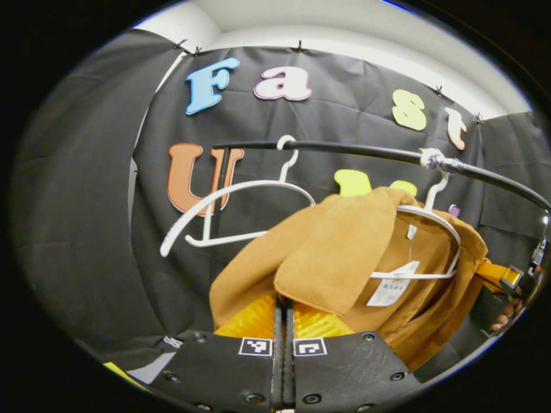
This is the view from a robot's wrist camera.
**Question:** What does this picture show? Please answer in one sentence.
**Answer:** A robot gripper is at a brown garment on a white hanger, beside an empty white hanger on a dark rail, with colorful letters on a black cloth backdrop.

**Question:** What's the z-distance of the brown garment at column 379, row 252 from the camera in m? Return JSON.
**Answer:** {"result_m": 0.113}

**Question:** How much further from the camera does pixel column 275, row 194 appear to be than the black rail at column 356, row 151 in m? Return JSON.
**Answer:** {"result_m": 0.374}

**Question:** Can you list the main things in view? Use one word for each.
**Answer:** Jacket, hangers, rail, letters, curtain, gripper, tag

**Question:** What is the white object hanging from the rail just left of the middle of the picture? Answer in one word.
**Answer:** Hanger

